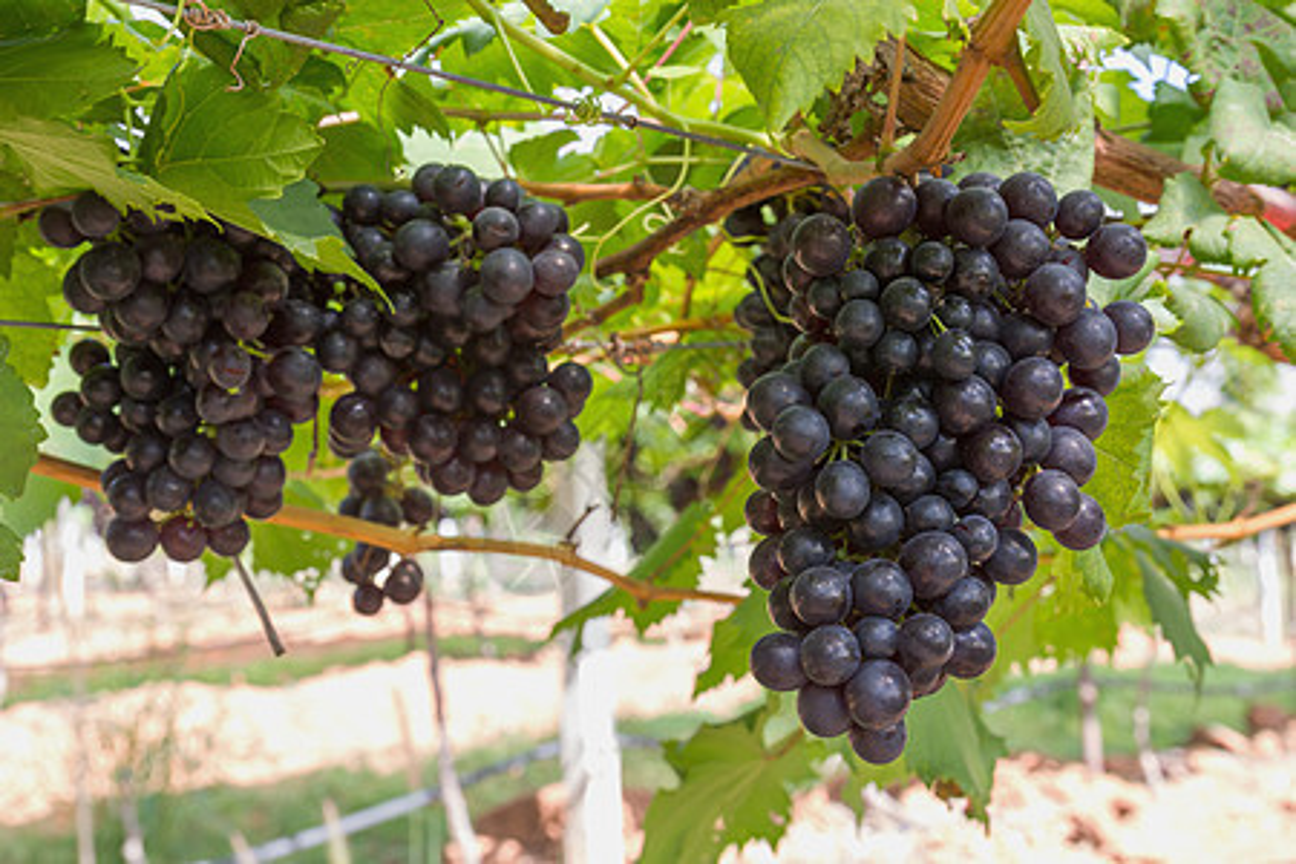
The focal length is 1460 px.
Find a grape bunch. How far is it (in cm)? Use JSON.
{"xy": [923, 427], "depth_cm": 44.8}
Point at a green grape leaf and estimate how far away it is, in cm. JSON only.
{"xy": [226, 139], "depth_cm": 50.0}
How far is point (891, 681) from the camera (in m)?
0.413
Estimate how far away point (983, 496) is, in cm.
45.3
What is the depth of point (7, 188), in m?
0.534
